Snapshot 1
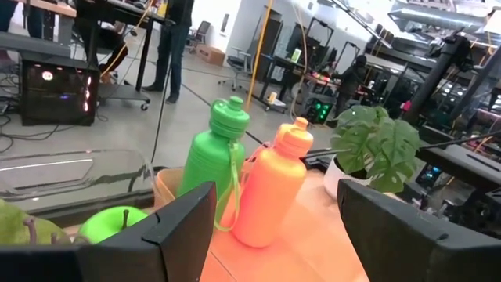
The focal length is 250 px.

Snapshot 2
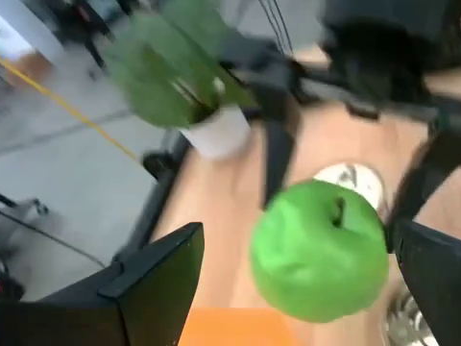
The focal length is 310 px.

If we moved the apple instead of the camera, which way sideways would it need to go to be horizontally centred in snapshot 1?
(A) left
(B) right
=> (B)
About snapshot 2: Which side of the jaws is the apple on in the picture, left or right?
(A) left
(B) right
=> (B)
